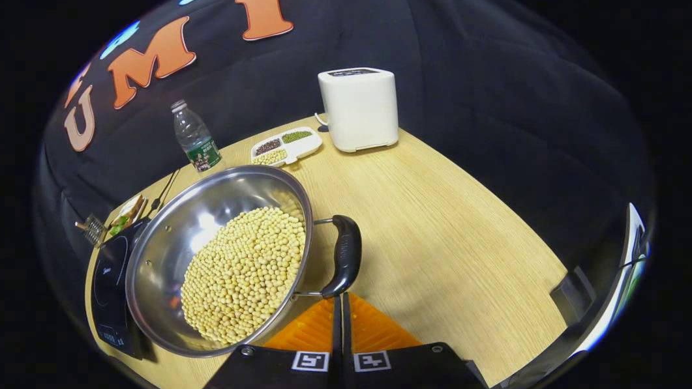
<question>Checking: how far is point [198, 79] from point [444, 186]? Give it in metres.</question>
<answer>Roughly 0.750 metres.</answer>
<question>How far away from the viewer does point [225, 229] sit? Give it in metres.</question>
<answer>Roughly 0.258 metres.</answer>
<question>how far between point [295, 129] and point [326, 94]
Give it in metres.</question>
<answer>Roughly 0.211 metres.</answer>
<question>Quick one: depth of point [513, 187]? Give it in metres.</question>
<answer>Roughly 0.560 metres.</answer>
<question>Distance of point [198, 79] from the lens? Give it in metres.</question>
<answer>Roughly 0.438 metres.</answer>
